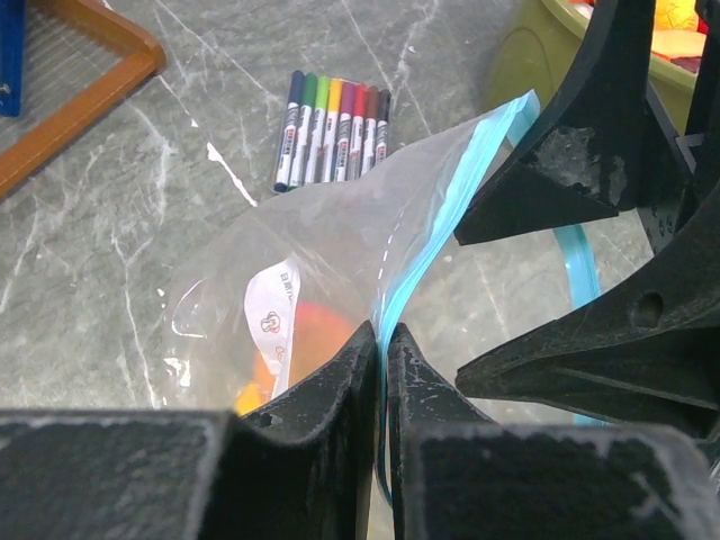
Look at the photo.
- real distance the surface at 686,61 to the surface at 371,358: 49.9cm
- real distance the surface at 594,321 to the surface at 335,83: 42.0cm
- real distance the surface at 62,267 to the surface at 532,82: 41.2cm
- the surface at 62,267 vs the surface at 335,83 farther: the surface at 335,83
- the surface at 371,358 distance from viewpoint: 11.7cm
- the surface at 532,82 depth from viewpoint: 42.4cm
